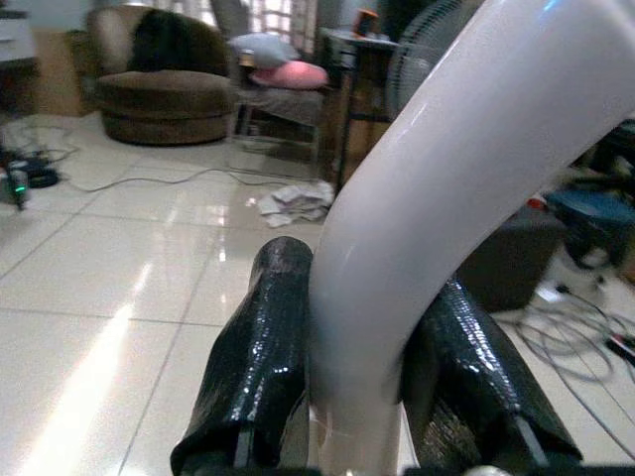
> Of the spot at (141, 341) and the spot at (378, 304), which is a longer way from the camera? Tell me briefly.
The spot at (141, 341), I'd say.
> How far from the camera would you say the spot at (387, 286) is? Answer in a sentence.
Its depth is about 2.4 in.
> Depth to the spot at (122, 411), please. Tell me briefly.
30.6 in.
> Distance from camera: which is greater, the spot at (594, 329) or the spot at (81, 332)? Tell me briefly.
The spot at (594, 329).
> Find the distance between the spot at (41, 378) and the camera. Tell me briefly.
Looks like 32.1 in.
